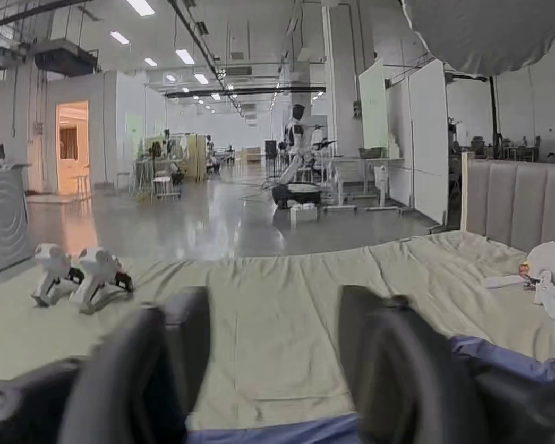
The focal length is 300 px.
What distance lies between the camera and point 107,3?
506.9 centimetres

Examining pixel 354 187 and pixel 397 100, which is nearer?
pixel 397 100

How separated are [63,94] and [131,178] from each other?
9.522 ft

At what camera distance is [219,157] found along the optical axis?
7115mm

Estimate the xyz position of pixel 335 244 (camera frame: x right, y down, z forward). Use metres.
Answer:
(0.552, 0.227, 2.878)

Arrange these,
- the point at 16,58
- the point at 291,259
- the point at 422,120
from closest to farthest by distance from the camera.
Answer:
the point at 291,259 → the point at 422,120 → the point at 16,58

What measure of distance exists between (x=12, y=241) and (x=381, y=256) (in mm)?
2831

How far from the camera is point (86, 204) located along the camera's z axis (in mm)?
5116

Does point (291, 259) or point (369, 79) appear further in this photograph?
point (369, 79)

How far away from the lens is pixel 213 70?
6.963m

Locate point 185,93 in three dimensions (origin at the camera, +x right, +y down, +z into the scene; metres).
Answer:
(-2.334, -3.148, 6.823)

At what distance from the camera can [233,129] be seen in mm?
7310

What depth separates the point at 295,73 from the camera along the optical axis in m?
7.012

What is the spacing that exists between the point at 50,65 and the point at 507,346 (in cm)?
814.1

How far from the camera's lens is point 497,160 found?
3.509ft

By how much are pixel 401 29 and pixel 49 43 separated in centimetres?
838.4

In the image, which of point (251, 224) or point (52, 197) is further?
point (52, 197)

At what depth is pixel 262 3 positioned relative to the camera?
6.281 metres

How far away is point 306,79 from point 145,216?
5.270 m

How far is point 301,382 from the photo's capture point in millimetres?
553

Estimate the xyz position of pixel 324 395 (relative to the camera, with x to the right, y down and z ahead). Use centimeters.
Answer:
(8.7, 33.0, 51.3)

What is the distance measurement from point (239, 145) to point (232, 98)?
47.86 inches

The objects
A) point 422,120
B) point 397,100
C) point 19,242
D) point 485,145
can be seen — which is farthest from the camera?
point 485,145
